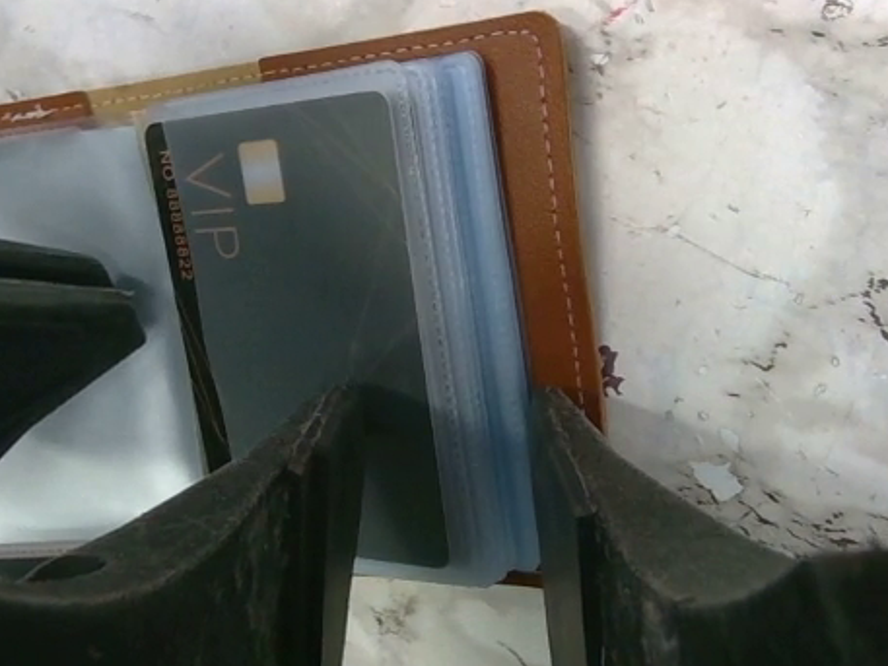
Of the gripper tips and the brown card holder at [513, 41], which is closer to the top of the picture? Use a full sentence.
The brown card holder at [513, 41] is nearer the top of the picture than the gripper tips.
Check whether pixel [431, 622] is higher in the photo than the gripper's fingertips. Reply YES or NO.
NO.
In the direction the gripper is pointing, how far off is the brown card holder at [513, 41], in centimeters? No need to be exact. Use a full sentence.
The approach depth from the fingertips to the brown card holder at [513, 41] is about 4 centimeters.
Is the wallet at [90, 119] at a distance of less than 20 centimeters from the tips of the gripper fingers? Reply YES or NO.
YES
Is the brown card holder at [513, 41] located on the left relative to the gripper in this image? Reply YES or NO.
NO
